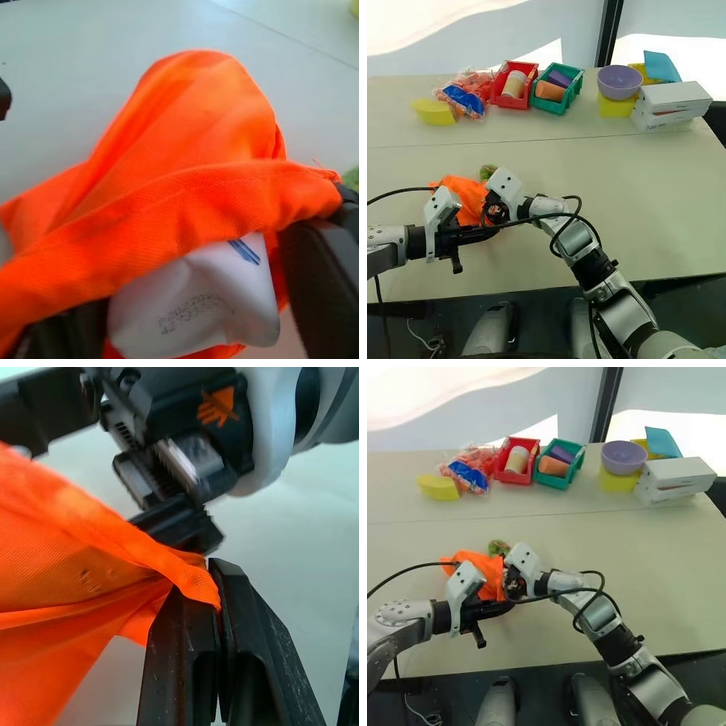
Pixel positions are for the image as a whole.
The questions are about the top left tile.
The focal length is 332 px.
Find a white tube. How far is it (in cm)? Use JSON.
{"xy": [193, 305], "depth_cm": 7.2}
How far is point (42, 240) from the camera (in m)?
0.061
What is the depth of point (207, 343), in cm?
8.2
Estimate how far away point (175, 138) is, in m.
0.088
